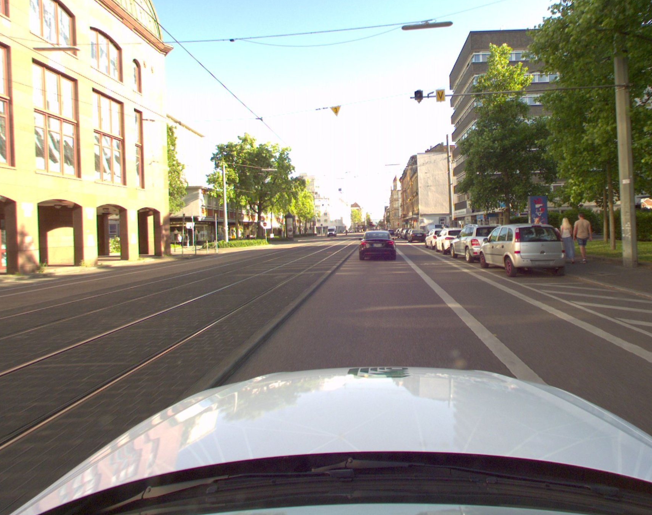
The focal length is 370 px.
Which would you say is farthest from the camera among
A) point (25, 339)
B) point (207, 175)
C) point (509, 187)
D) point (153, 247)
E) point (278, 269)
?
point (207, 175)

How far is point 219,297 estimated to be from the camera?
9461 mm

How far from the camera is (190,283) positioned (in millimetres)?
12633

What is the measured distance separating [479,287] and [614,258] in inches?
278

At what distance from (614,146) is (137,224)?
2788 cm

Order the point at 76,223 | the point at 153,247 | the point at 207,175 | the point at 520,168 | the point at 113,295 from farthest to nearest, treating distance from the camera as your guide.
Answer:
the point at 207,175 → the point at 153,247 → the point at 520,168 → the point at 76,223 → the point at 113,295

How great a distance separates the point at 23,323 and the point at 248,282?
5095 millimetres

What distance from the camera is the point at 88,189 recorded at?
897 inches

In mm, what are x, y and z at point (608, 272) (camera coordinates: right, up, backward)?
(8330, -470, -9898)

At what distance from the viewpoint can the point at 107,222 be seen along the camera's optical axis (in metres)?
34.3

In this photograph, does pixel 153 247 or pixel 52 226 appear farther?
pixel 153 247

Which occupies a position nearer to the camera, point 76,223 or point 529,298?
point 529,298

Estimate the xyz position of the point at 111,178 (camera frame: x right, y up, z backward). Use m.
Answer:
(-13.31, 5.02, -25.02)

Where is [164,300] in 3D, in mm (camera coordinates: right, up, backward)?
(-3801, -981, -9645)

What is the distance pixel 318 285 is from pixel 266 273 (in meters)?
4.19

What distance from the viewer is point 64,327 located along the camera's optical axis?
751 cm

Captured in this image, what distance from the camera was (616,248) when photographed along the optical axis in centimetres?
1379

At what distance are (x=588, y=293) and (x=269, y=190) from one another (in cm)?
5591

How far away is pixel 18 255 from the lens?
18.9 metres

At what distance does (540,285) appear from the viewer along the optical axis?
8889 mm

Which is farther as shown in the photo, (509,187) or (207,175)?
(207,175)

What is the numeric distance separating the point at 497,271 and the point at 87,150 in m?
23.0

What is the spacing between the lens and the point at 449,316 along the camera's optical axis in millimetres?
6364
